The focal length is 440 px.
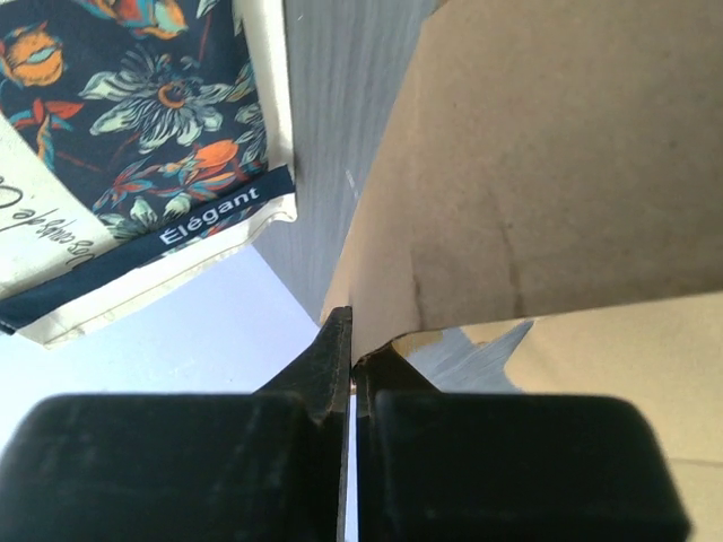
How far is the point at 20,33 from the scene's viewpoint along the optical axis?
195mm

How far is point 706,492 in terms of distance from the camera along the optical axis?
8.19 inches

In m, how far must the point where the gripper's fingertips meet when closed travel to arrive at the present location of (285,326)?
0.625

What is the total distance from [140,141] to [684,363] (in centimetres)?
29.2

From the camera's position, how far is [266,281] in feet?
2.568

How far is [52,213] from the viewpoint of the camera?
260mm

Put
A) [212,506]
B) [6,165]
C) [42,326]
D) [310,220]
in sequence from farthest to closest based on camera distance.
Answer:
[310,220] → [42,326] → [6,165] → [212,506]

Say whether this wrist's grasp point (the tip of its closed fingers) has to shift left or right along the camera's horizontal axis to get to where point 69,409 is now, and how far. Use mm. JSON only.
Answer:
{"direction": "left", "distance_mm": 20}

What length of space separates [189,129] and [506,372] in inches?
10.19

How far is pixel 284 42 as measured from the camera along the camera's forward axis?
0.280 m

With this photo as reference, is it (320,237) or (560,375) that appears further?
(320,237)

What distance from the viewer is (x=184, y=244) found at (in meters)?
0.385

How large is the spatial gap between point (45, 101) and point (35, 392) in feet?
2.092

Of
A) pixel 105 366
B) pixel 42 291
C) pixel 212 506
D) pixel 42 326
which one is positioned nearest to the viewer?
pixel 212 506

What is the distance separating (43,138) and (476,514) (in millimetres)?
271

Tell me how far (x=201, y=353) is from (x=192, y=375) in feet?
0.119

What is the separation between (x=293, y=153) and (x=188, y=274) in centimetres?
16.2

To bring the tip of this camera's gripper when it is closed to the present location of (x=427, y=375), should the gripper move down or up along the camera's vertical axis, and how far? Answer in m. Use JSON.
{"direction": "down", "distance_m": 0.084}

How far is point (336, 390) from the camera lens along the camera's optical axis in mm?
83

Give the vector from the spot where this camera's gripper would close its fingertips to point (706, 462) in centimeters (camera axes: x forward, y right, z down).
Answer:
(4.7, 15.6, 6.8)

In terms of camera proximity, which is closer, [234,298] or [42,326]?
[42,326]

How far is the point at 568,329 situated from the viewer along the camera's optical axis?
8.32 inches

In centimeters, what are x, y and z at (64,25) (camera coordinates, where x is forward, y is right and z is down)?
(20.2, -13.8, -11.3)

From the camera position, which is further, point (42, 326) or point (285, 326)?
point (285, 326)

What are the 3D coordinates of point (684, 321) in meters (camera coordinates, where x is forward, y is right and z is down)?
(0.160, 0.117, 0.019)

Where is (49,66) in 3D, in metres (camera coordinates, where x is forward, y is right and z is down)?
(0.207, -0.149, -0.097)

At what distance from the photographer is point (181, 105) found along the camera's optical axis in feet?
0.848
